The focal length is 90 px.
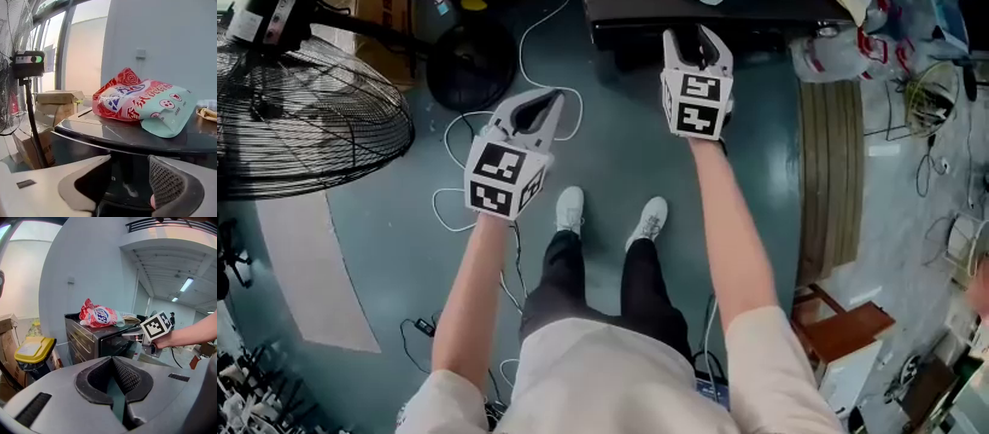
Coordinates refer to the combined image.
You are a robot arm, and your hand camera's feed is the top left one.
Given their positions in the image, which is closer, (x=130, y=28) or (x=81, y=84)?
(x=130, y=28)

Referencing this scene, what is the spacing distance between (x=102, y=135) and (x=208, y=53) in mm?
1125

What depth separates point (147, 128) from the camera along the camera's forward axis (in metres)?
0.138

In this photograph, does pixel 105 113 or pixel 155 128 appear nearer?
pixel 155 128

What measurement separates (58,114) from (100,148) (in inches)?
43.45

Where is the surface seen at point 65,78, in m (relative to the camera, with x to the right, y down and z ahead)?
(-0.751, -0.503, 1.563)

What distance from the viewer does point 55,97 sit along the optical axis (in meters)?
1.091

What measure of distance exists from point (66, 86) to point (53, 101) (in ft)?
1.836

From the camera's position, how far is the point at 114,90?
241mm

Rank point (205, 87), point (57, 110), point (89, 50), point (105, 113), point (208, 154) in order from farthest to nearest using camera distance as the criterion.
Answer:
point (89, 50)
point (57, 110)
point (205, 87)
point (105, 113)
point (208, 154)

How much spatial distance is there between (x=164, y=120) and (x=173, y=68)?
0.818 m

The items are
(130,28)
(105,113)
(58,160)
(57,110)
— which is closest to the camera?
(58,160)

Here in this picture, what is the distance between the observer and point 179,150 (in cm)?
9.4

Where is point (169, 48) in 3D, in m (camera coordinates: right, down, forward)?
(0.509, -0.550, 0.628)

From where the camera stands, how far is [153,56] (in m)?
0.700

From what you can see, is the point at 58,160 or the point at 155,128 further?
the point at 58,160

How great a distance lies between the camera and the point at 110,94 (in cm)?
22.8

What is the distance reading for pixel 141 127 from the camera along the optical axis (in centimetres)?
15.6

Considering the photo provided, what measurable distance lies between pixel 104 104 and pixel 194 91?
88.4cm

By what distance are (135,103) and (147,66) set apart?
0.756 m

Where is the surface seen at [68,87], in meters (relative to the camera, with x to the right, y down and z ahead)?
(-0.687, -0.355, 1.571)

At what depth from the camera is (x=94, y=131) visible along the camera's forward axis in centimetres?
13.9

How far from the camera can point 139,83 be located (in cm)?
31.3
